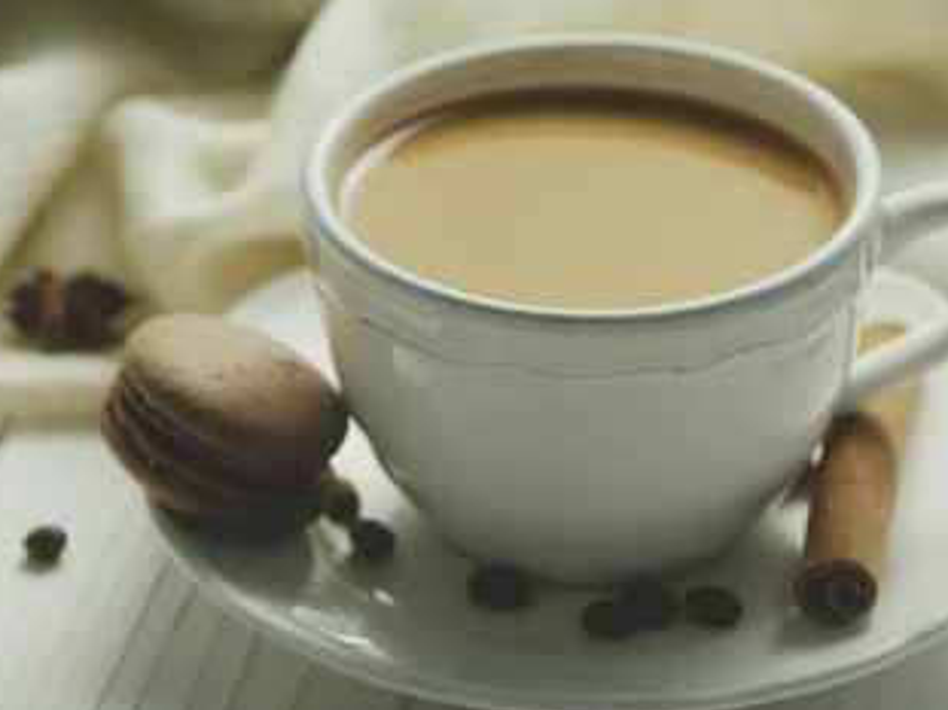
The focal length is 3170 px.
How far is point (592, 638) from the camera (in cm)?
52.1
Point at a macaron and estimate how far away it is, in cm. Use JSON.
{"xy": [224, 422], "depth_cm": 52.5}
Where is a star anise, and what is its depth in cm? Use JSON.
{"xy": [68, 309], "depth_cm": 62.3}
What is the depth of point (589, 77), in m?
0.57
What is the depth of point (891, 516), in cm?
54.6
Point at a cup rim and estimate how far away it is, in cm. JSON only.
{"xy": [595, 315], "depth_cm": 48.9}
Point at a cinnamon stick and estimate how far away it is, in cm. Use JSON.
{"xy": [855, 501], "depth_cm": 53.8}
